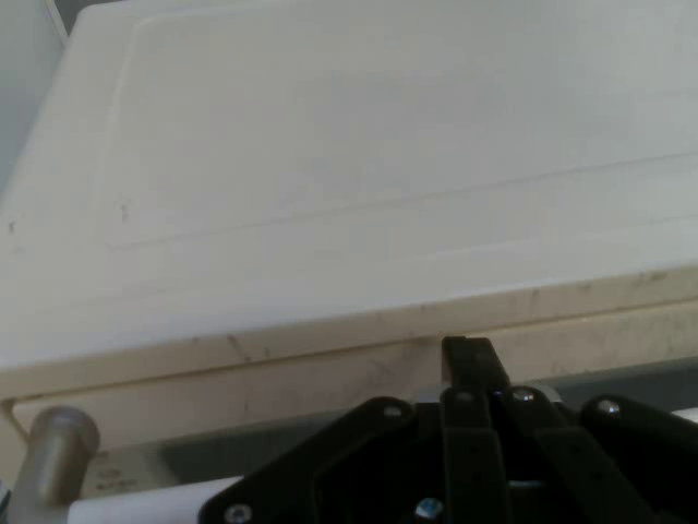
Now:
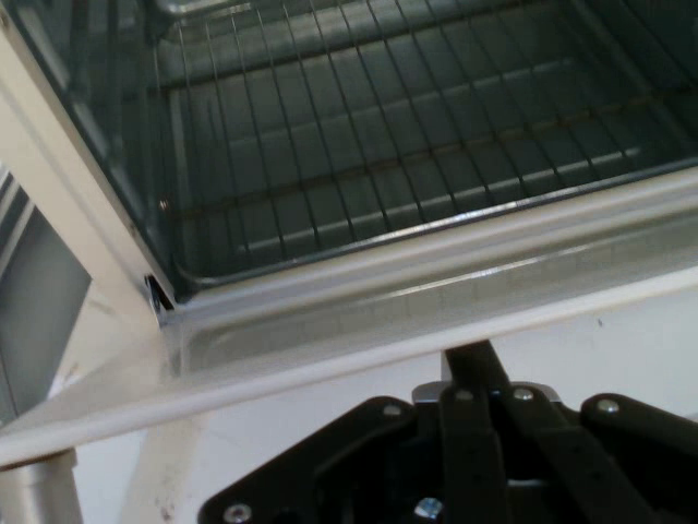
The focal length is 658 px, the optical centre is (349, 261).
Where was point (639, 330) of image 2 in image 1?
out of view
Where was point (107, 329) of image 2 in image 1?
out of view
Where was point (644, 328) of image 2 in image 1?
out of view
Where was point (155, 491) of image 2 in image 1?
out of view
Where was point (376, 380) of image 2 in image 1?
out of view
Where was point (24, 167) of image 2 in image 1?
out of view
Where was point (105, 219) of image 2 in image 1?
out of view
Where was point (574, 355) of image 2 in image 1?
out of view
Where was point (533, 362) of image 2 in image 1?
out of view
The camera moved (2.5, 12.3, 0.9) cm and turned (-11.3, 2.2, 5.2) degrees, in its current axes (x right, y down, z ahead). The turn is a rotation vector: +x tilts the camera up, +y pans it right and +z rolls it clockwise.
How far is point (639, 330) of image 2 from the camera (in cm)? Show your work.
Same point in image 1: out of view, so can't triangulate
Depth by eye ≈ 41.6 cm
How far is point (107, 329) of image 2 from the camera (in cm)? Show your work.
Same point in image 1: out of view, so can't triangulate
Depth by eye ≈ 47.3 cm
